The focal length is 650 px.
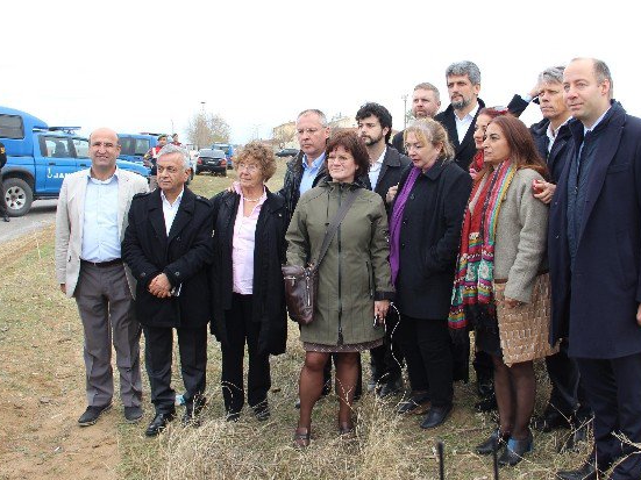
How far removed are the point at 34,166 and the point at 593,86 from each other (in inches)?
567

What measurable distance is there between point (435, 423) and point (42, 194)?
13602 millimetres

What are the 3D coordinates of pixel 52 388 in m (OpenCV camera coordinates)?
(-2.11, 1.17, 5.16)

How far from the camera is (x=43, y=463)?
402cm

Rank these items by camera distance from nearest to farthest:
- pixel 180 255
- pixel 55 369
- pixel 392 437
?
pixel 392 437 < pixel 180 255 < pixel 55 369

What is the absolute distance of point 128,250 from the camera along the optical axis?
4145mm

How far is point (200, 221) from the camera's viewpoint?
4.16 metres

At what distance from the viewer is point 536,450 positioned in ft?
12.0

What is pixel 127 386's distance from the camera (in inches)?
177

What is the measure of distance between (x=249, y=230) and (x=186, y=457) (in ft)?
4.67

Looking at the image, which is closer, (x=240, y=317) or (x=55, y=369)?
(x=240, y=317)

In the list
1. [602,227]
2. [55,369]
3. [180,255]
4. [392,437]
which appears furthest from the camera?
[55,369]

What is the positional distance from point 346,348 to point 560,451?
1.32m

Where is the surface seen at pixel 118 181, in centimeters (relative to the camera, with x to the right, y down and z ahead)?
(-135, -39, 435)

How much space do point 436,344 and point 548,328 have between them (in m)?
0.75

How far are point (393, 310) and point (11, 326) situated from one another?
4269 millimetres

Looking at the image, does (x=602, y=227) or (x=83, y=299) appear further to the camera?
(x=83, y=299)

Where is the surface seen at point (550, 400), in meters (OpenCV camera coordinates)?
(1.42, 0.99, 3.95)

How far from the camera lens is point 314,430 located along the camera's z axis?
4191 millimetres

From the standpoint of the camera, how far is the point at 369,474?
130 inches

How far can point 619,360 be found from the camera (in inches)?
116

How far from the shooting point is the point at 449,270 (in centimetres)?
388

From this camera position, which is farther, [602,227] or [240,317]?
[240,317]
